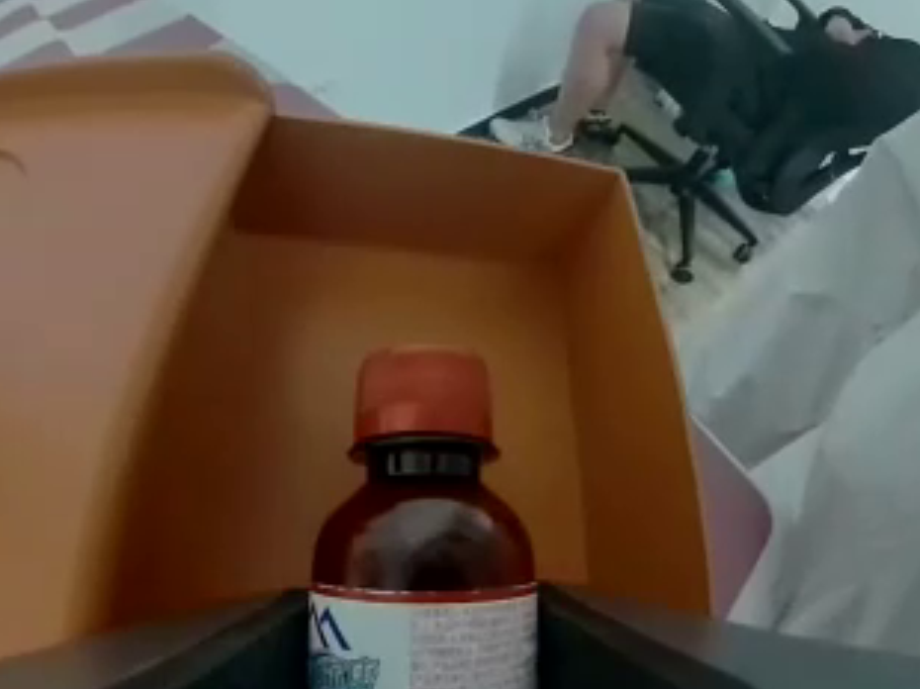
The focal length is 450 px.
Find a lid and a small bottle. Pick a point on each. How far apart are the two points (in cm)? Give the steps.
Lid: at (414, 390), depth ≈ 9.4 cm
Small bottle: at (419, 610), depth ≈ 7.5 cm
Gap in the image plane ≈ 3.9 cm
Depth gap = 9.4 - 7.5 = 1.9 cm
Distance = √(gap in the image plane² + depth gap²) = √(3.9² + 1.9²) = 4.3 cm
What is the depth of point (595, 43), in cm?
78.5
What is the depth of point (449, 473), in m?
0.094
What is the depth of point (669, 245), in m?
1.157
